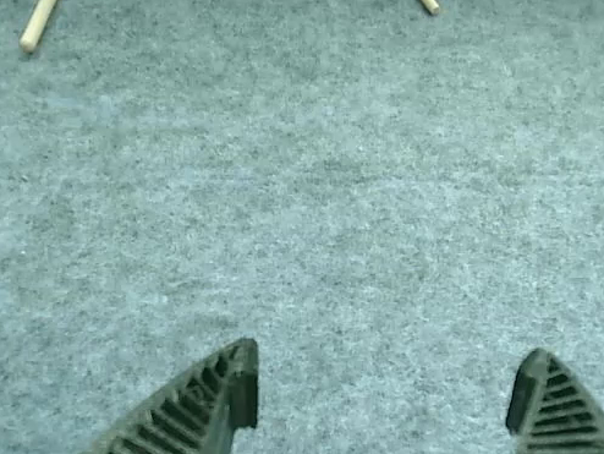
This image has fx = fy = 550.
Input: Depth of the spot at pixel (116, 229) from the viewer?
Output: about 20cm
Input: Quick one: depth of the spot at pixel (453, 163)?
Output: about 23cm
Input: How far is the spot at pixel (116, 229) to the spot at pixel (453, 163)?
Output: about 13cm
Input: Distance of the spot at pixel (361, 404) from the lens?
Output: about 18cm
Input: More than 10cm between the camera and the spot at pixel (76, 87)? Yes or no?
Output: yes
Input: Estimate the camera's range to the spot at pixel (585, 327).
Output: about 20cm
Input: What's the camera's distance to the spot at pixel (82, 223)?
Output: about 19cm
Input: Give me the depth of the spot at pixel (159, 113).
Output: about 22cm
